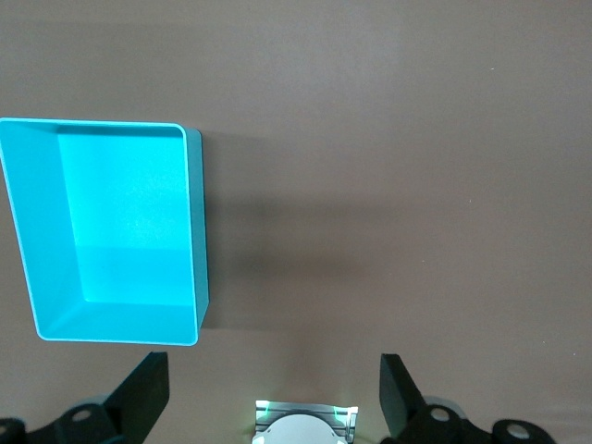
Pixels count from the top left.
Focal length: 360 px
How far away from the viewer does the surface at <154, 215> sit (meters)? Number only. 0.570
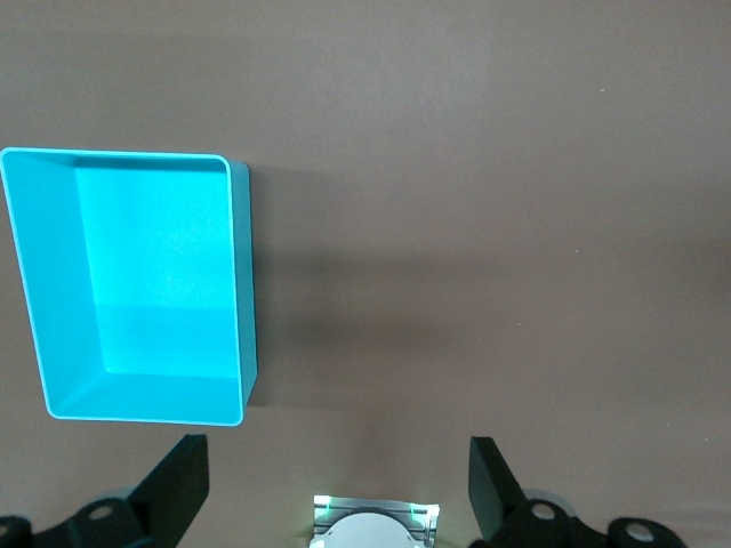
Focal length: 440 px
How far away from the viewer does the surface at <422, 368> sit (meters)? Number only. 0.614
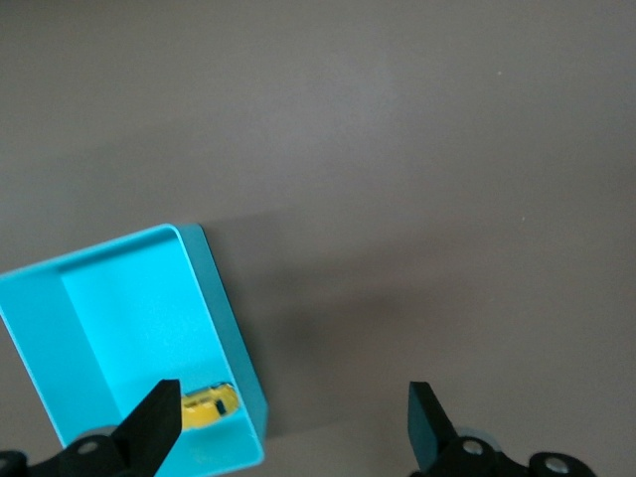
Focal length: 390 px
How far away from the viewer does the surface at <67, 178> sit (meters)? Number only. 0.516
